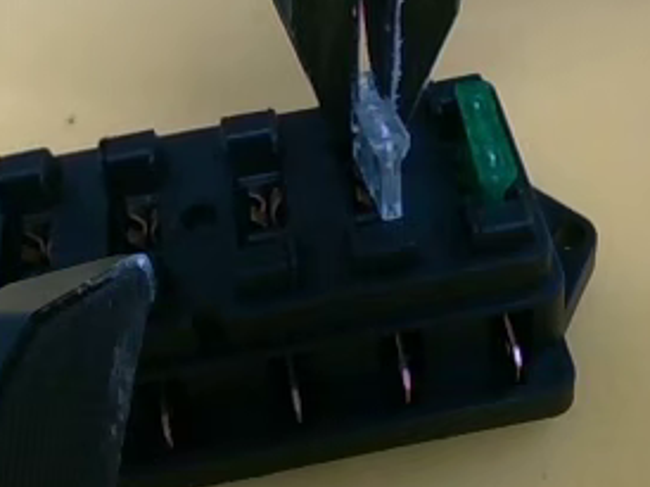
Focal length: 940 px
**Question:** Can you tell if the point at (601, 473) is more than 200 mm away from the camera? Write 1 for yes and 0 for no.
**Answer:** 0

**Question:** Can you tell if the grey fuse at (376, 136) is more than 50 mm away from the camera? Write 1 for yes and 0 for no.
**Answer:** 1

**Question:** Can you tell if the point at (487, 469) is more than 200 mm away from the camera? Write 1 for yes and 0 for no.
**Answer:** 0

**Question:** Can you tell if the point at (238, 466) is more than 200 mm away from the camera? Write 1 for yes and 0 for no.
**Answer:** 0

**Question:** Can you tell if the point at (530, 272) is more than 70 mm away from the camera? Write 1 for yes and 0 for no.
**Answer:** 1

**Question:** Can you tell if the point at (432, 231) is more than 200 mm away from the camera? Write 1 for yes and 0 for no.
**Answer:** 0

